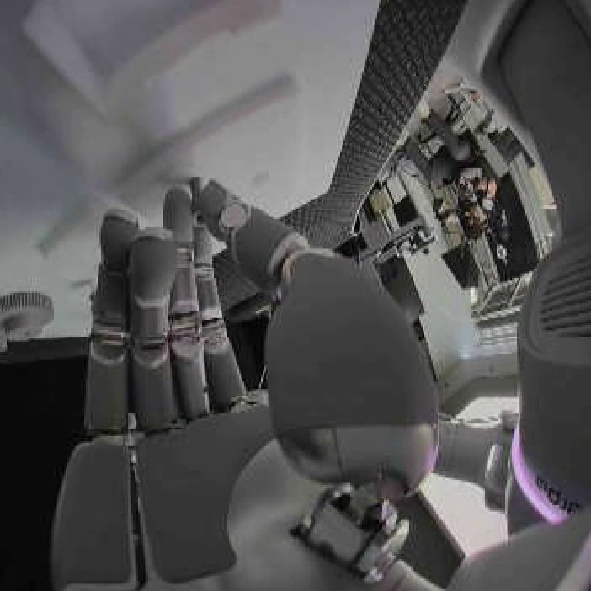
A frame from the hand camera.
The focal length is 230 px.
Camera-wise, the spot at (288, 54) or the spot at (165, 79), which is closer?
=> Pretty sure it's the spot at (165, 79).
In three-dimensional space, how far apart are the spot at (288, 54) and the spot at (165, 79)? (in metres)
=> I get 0.059 m.
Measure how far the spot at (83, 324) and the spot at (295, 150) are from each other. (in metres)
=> They're about 0.309 m apart.
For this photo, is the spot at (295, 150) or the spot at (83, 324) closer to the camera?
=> That would be the spot at (295, 150).
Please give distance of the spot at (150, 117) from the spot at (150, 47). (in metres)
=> My estimate is 0.028 m.
